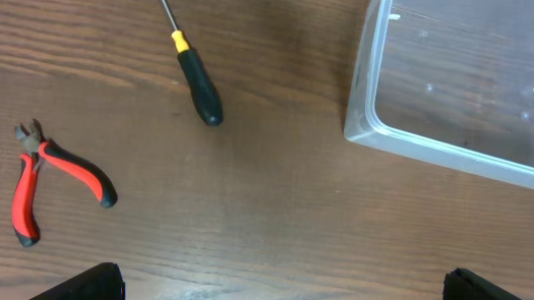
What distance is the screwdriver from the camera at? The camera is 314 millimetres from the screwdriver.
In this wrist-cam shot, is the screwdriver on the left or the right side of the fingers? The screwdriver? left.
